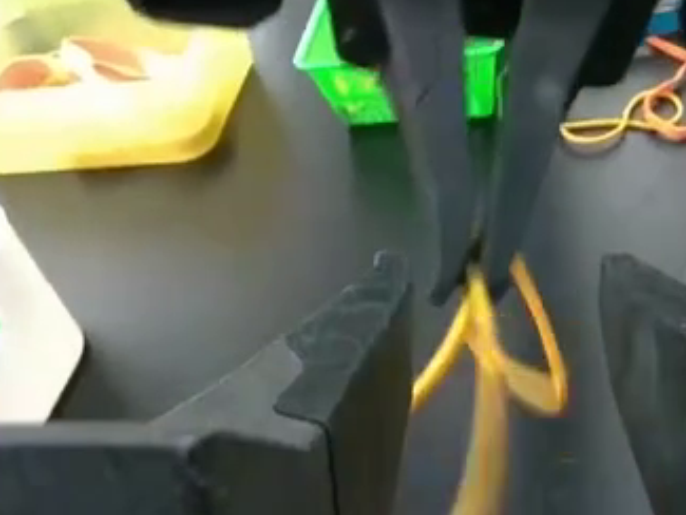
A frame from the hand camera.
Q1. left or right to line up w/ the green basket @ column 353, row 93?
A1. left

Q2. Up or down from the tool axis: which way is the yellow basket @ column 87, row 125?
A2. down

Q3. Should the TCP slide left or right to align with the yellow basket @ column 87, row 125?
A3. left

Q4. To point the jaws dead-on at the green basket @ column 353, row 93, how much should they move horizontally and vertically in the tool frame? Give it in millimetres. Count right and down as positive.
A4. (-64, 39)

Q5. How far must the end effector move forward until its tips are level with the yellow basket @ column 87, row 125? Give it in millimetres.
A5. 277

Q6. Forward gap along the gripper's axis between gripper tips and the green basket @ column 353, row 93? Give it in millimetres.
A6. 276

